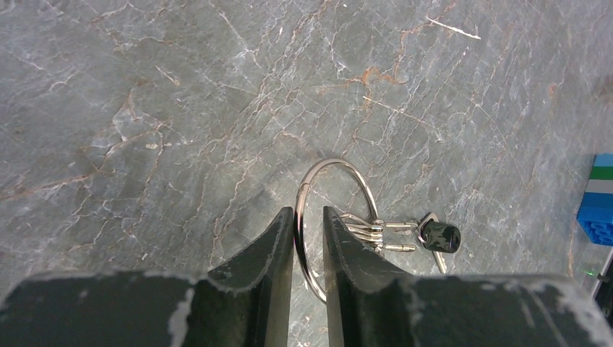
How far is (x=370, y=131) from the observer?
20.7cm

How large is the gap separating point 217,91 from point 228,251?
82 millimetres

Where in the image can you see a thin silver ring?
[337, 160]

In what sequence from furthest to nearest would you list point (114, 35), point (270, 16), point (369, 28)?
point (369, 28), point (270, 16), point (114, 35)

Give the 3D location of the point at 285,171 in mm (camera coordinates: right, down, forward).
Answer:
(-14, -2, 177)

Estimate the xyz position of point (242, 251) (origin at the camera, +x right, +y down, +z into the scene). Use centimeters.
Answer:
(-2.1, 2.3, 9.4)

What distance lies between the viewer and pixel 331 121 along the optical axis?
191mm

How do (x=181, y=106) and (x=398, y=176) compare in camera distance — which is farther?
(x=398, y=176)

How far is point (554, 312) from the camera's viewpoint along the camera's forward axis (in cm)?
3.1

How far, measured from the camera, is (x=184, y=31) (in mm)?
148

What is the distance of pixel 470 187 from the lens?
0.264 metres

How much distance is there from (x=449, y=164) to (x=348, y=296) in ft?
0.716

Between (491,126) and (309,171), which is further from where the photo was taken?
(491,126)

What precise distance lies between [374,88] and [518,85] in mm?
185

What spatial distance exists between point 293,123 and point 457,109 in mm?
150

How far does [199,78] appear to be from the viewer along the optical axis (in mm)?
152

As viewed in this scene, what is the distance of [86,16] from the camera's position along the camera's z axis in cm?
12.9

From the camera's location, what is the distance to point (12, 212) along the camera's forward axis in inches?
4.69
